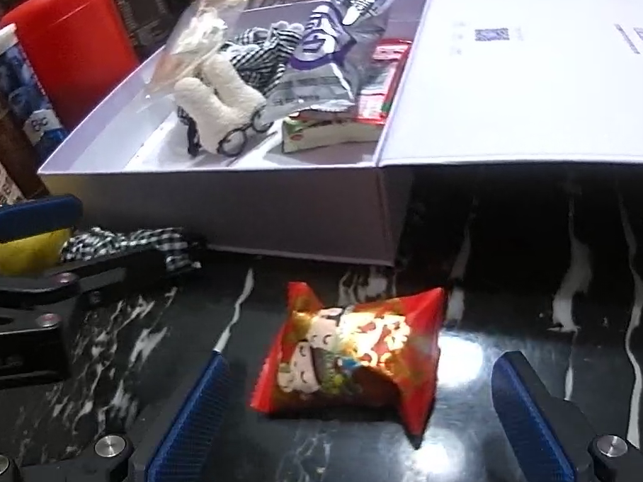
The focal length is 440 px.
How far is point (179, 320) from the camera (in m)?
0.20
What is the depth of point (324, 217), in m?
0.19
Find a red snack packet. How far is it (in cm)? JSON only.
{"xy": [353, 357], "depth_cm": 14.2}
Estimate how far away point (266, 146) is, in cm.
27.9
